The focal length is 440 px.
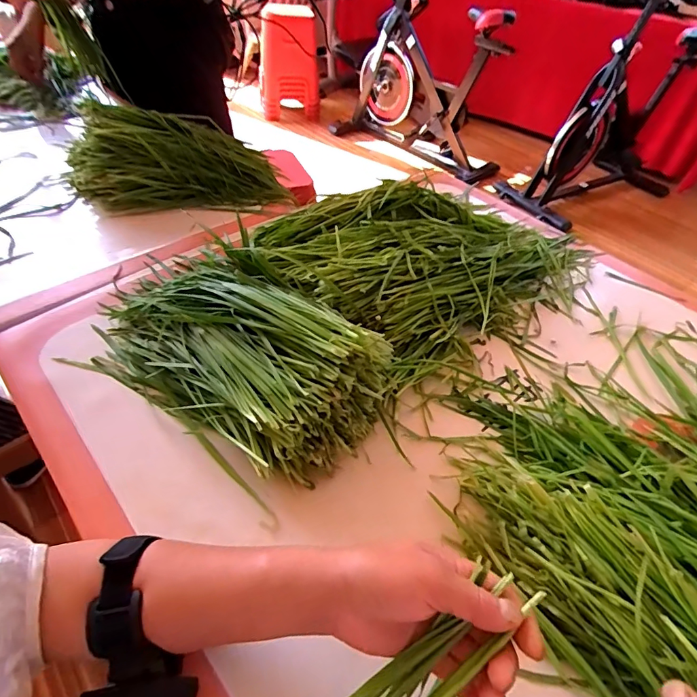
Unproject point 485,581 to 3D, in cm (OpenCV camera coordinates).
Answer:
(8.5, 14.5, 27.6)

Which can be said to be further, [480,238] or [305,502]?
[480,238]

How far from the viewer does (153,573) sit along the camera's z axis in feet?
0.963

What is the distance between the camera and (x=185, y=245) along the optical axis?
649 mm

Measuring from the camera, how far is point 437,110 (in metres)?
2.401

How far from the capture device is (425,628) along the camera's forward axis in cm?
27.7

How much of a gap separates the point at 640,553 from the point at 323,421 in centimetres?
26.9

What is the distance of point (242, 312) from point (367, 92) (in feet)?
8.333

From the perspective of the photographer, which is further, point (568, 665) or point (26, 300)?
point (26, 300)

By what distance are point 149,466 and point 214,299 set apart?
0.171 meters

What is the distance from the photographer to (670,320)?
1.999 ft

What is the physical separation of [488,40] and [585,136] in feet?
2.041

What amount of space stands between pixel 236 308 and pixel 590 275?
21.42 inches

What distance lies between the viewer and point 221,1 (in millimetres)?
945

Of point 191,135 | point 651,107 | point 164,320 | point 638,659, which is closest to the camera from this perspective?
point 638,659

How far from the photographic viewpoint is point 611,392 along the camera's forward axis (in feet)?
1.681

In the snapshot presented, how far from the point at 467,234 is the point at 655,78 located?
2333mm

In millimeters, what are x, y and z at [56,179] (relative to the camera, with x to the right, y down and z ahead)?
(-481, -279, 729)

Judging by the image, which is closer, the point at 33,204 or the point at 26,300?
the point at 26,300

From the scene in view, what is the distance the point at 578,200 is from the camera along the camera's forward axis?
238.5 cm

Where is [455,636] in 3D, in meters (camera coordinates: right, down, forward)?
(0.066, 0.179, 0.275)

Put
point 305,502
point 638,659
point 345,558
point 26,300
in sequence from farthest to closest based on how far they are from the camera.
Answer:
point 26,300 > point 305,502 > point 638,659 > point 345,558

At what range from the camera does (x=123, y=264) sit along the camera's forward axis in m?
0.596
